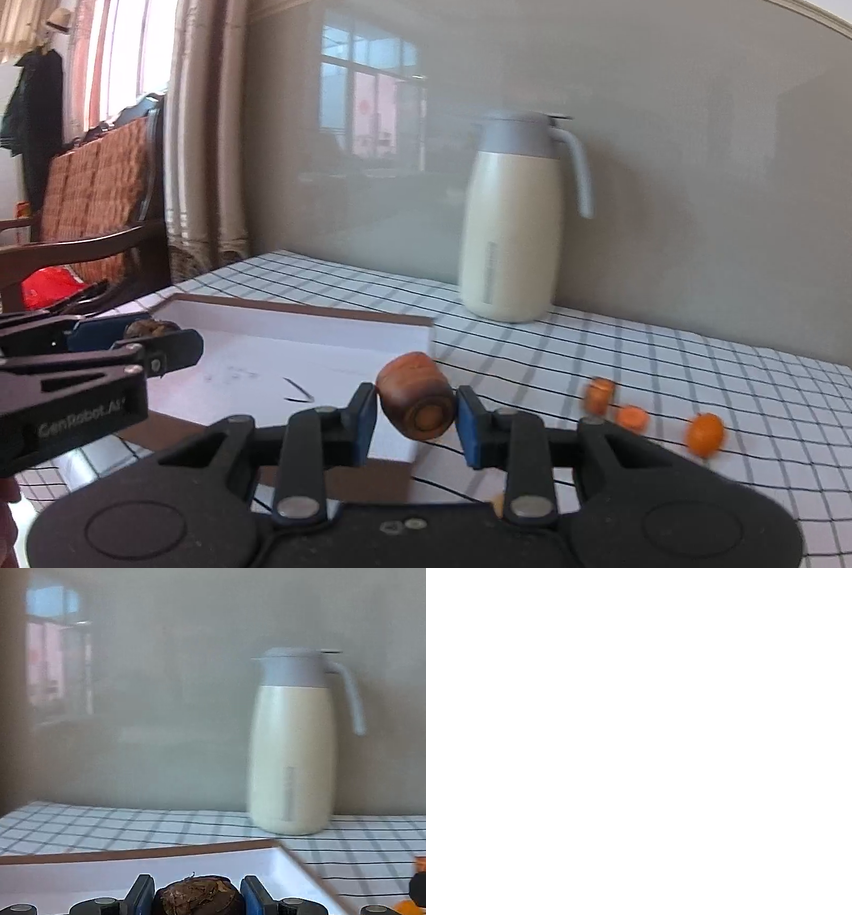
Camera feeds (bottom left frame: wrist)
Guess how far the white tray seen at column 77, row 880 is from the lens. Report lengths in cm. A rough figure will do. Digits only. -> 36
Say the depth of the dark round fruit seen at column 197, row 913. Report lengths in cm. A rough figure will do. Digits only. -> 12
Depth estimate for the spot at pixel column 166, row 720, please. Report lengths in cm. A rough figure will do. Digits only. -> 67
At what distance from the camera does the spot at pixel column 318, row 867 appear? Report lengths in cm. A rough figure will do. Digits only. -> 44
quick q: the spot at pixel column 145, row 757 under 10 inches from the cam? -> nope
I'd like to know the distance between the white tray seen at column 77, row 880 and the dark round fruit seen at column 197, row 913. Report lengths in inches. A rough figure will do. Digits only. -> 11
